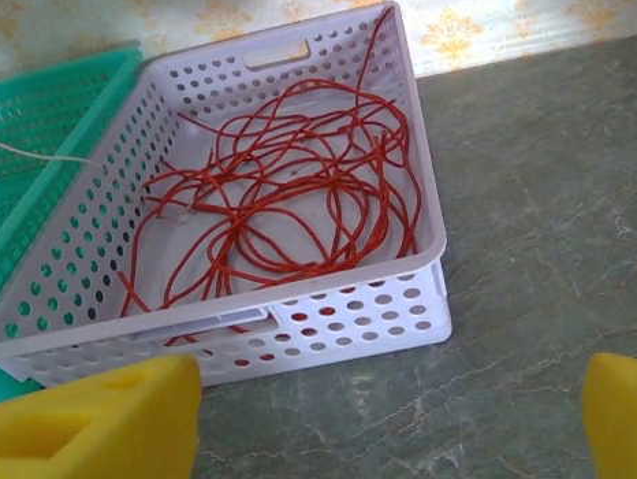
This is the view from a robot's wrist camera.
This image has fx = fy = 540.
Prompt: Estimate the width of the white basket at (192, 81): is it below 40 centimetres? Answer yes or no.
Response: Yes.

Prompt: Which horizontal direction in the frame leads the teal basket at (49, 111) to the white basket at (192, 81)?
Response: Right.

